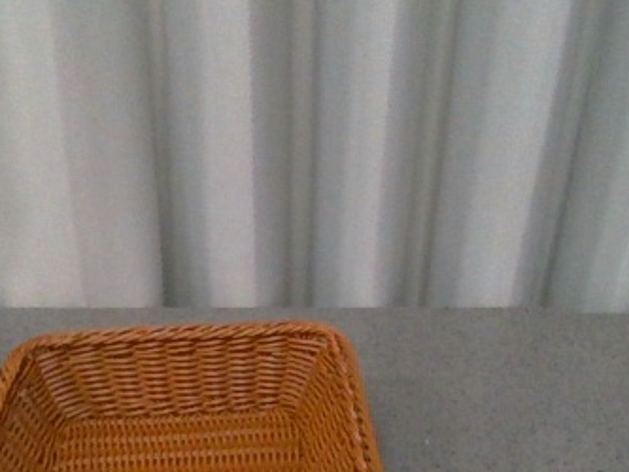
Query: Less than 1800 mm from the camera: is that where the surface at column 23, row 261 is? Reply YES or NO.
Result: YES
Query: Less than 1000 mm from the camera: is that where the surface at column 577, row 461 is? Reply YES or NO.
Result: YES
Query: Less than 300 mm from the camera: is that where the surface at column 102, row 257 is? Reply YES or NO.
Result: NO
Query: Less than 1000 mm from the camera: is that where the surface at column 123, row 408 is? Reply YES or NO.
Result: YES
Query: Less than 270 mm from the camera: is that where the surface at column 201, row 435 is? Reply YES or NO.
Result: NO
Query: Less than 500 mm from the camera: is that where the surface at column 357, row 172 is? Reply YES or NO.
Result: NO
